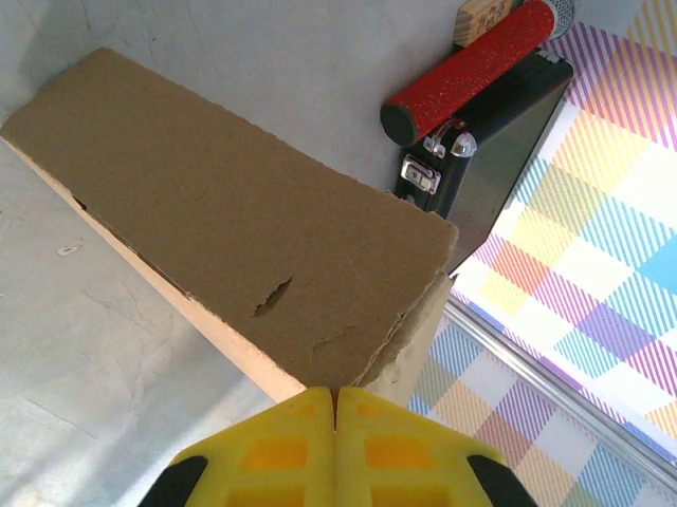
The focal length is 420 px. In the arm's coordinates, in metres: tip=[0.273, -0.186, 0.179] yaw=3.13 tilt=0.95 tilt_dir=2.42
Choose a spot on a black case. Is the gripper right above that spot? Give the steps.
Black case: at (506, 120)
Spot straight below the gripper: (229, 308)
Offset right in the image ~ 0.308 m
Offset up in the image ~ -0.151 m (as if seen from straight overhead; perspective puts the point's pixel above the landing spot)
Image right, in the arm's axes = (cos(yaw), sin(yaw)) = (cos(3.13), sin(3.13)) = (-1.000, 0.012)
Image up, in the arm's axes = (-sin(yaw), cos(yaw)) = (-0.012, -1.000)
Move = offset right * image right + offset up * image up = 0.308 * (-1.000, 0.012) + (-0.151) * (-0.012, -1.000) = (-0.306, 0.155) m
Target = tip + move = (0.273, -0.186) + (-0.306, 0.155) = (-0.033, -0.031) m
Distance to move = sqrt((-0.306)**2 + 0.155**2) = 0.343 m
Lined up (within 0.02 m)? 0.343 >= 0.02, so no
